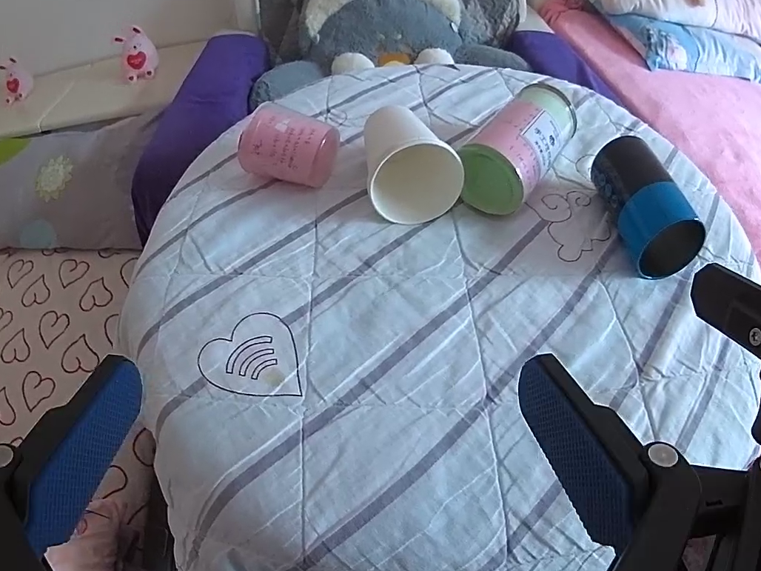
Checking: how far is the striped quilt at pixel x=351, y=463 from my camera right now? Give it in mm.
~225 millimeters
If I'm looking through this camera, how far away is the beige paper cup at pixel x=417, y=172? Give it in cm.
~33.7 centimeters
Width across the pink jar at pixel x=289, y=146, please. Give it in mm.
~80 millimeters
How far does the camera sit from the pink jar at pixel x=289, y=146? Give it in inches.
~14.3 inches
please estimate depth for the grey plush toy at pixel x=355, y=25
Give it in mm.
~939 millimeters
